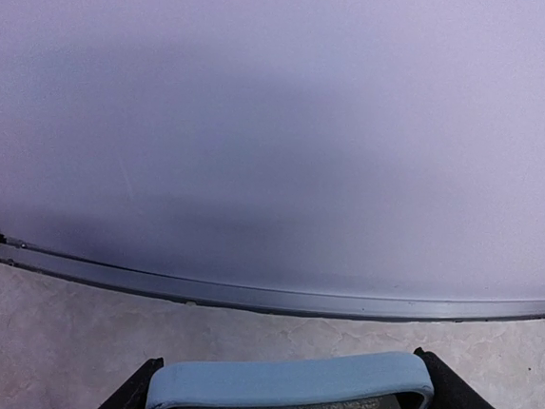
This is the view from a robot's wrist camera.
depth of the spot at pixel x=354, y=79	0.18 m
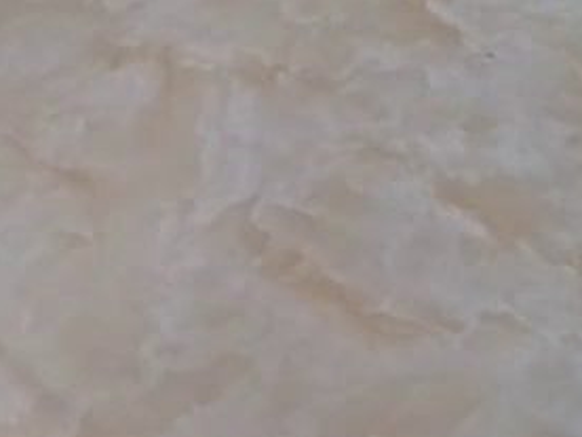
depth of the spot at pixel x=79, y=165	0.35 m
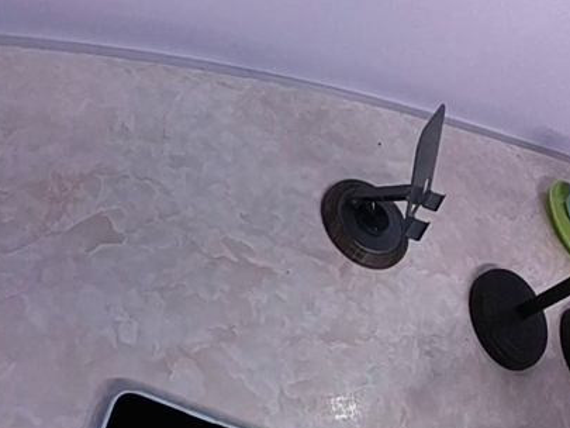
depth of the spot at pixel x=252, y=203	0.42 m
